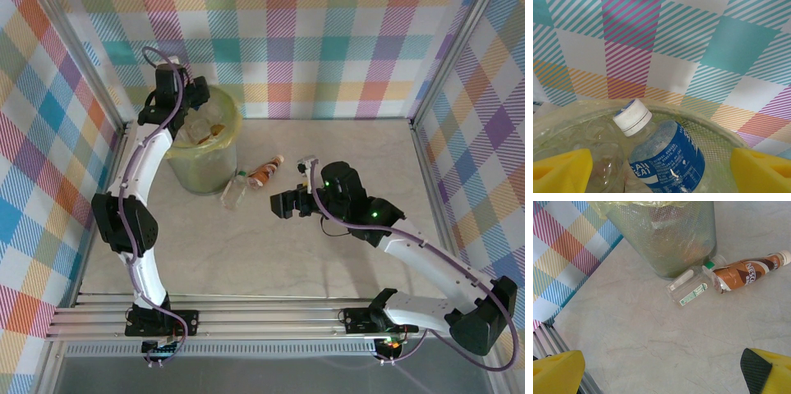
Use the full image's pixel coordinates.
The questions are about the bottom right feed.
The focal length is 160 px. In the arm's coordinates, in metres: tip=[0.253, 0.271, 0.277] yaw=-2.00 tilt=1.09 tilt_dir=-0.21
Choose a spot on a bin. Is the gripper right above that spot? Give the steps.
Bin: pixel (670, 237)
Where the gripper would land: (715, 387)
Gap right in the picture ≈ -0.021 m
Gap up in the picture ≈ 0.255 m
Picture right, in the arm's axes = (cos(yaw), sin(yaw)) = (cos(-2.00), sin(-2.00)) = (-0.416, -0.909)
Picture up, in the arm's axes = (-sin(yaw), cos(yaw)) = (0.909, -0.416)
Move = gap right * picture right + gap up * picture up = -0.021 * (-0.416, -0.909) + 0.255 * (0.909, -0.416) = (0.241, -0.087) m
Goal = tip + move = (0.253, 0.271) + (0.241, -0.087) = (0.494, 0.184) m
Length of the move = sqrt(0.241^2 + (-0.087)^2) = 0.256 m
Lined up (within 0.02 m)? 0.256 >= 0.02, so no
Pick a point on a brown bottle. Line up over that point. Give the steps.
Brown bottle: pixel (746, 273)
Where the gripper would land: (715, 387)
Gap right in the picture ≈ 0.108 m
Gap up in the picture ≈ 0.199 m
Picture right, in the arm's axes = (cos(yaw), sin(yaw)) = (cos(-2.00), sin(-2.00)) = (-0.416, -0.909)
Picture up, in the arm's axes = (-sin(yaw), cos(yaw)) = (0.909, -0.416)
Move = gap right * picture right + gap up * picture up = 0.108 * (-0.416, -0.909) + 0.199 * (0.909, -0.416) = (0.136, -0.181) m
Goal = tip + move = (0.253, 0.271) + (0.136, -0.181) = (0.389, 0.090) m
Length of the move = sqrt(0.136^2 + (-0.181)^2) = 0.226 m
Lined up already (within 0.02 m)? 0.226 >= 0.02, so no
